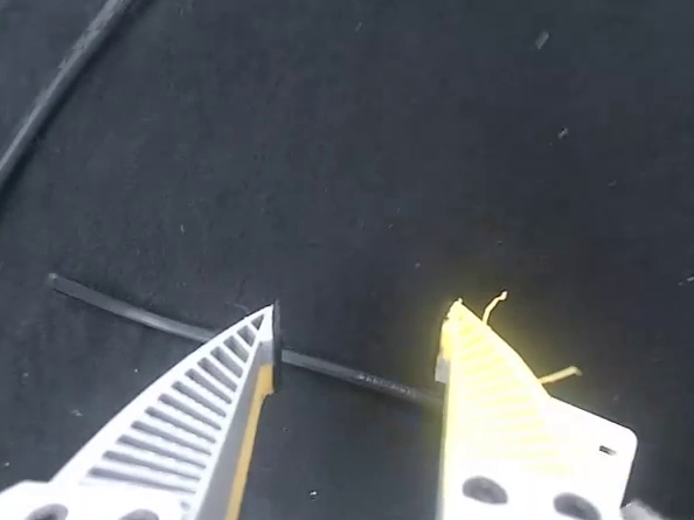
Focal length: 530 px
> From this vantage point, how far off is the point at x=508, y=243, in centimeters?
19.4 cm.
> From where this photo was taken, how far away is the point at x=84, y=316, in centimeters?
16.7 cm.
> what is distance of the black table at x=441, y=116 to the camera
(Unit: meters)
0.201 m.
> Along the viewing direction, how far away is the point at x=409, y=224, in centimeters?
19.0 cm.
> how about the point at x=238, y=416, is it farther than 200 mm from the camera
Nope.
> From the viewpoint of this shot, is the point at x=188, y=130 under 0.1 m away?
Nope.
